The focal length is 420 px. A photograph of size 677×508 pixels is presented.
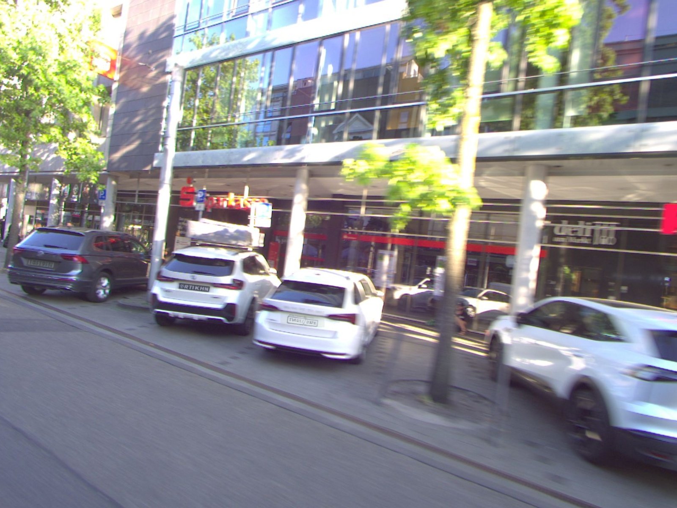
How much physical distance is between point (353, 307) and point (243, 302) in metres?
2.37

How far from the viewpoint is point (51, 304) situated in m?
9.17

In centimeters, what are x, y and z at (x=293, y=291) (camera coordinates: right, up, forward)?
(-70, -55, 643)

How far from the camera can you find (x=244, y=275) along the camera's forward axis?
26.4ft

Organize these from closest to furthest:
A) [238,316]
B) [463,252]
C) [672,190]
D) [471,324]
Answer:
1. [463,252]
2. [238,316]
3. [672,190]
4. [471,324]

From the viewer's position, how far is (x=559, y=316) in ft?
17.5

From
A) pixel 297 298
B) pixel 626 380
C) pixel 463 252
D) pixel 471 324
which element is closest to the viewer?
pixel 626 380

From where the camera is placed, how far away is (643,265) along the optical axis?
33.2ft

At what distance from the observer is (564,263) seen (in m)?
11.0

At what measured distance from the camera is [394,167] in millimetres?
5192

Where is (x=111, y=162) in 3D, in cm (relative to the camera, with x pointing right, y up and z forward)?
(-938, 364, 1748)

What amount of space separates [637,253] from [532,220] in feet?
12.0

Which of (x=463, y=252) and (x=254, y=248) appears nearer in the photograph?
(x=463, y=252)

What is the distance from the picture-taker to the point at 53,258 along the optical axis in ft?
30.1

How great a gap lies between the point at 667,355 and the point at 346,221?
11.9 metres

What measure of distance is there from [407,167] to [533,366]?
311 centimetres

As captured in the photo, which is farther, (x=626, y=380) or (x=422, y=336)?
(x=422, y=336)

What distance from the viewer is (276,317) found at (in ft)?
20.9

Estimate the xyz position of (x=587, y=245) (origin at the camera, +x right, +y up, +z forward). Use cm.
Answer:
(648, 20, 1081)

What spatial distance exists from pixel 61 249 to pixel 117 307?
66.7 inches

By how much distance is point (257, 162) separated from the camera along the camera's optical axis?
1265 centimetres

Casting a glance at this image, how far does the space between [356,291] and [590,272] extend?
7.18 meters

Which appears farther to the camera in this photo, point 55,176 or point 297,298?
point 55,176
